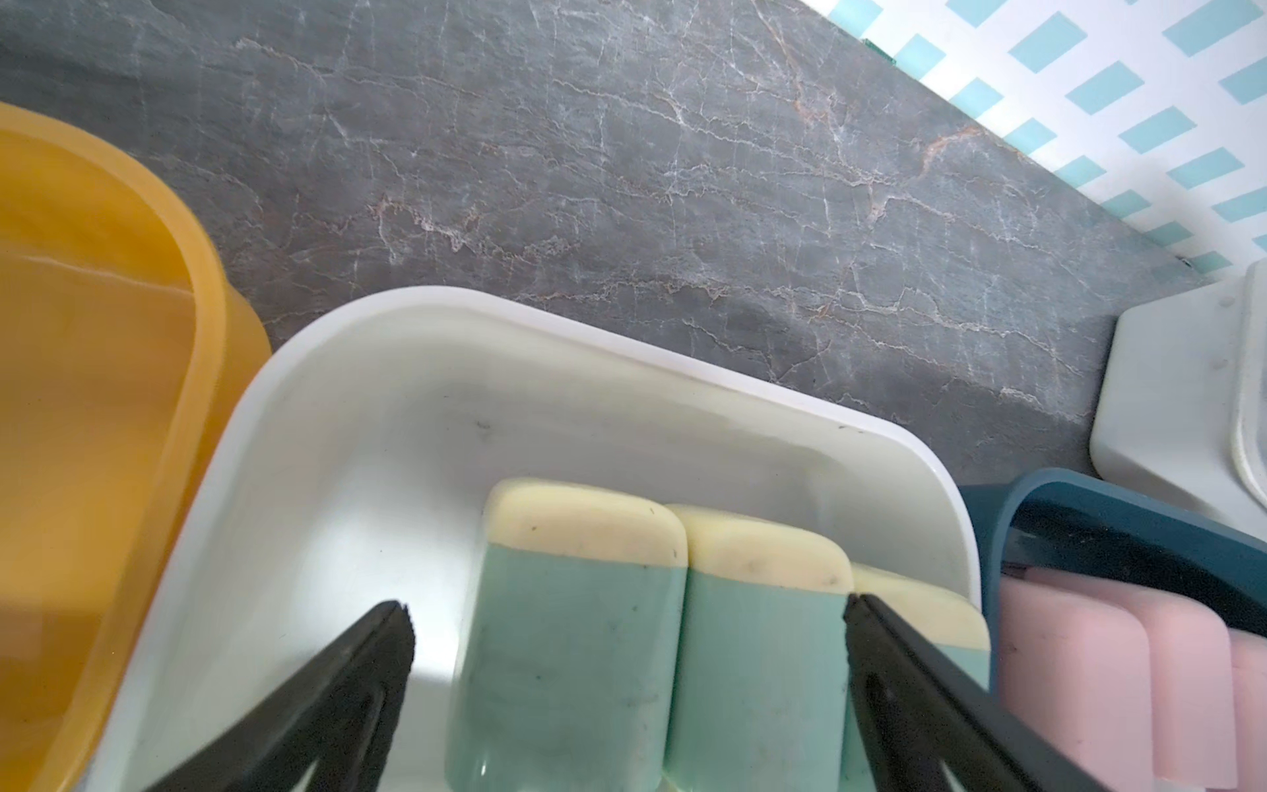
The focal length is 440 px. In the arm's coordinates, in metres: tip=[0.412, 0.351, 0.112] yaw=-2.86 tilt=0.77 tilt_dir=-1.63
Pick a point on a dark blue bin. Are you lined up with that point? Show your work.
Dark blue bin: pixel (1097, 507)
Spot straight below the gripper: (610, 622)
Error right in the picture ~ 0.255 m
Error up in the picture ~ 0.026 m
Picture right, in the arm's axes = (cos(yaw), sin(yaw)) = (cos(-2.86), sin(-2.86)) = (-0.961, -0.278)
Picture up, in the arm's axes = (-sin(yaw), cos(yaw)) = (0.278, -0.961)
Move = error right * picture right + error up * picture up = 0.255 * (-0.961, -0.278) + 0.026 * (0.278, -0.961) = (-0.238, -0.096) m
Target = tip + move = (0.412, 0.351) + (-0.238, -0.096) = (0.174, 0.255) m
Distance to move = sqrt((-0.238)**2 + (-0.096)**2) = 0.257 m
Lined up (within 0.02 m)? 0.257 >= 0.02, so no
